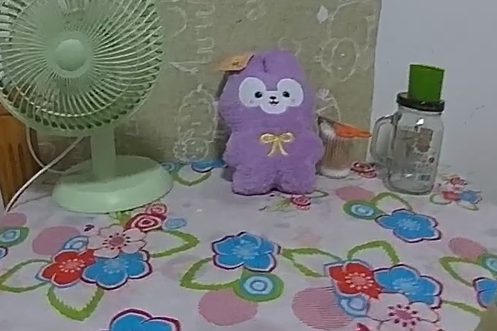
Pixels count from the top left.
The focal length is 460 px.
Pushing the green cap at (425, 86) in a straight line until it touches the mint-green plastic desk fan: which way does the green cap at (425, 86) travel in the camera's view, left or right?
left
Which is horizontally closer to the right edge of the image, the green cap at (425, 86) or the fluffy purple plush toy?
the green cap
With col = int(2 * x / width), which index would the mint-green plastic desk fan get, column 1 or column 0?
column 0
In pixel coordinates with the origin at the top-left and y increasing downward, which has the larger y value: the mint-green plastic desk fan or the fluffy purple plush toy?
the fluffy purple plush toy
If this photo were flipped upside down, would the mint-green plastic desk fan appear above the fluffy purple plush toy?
no
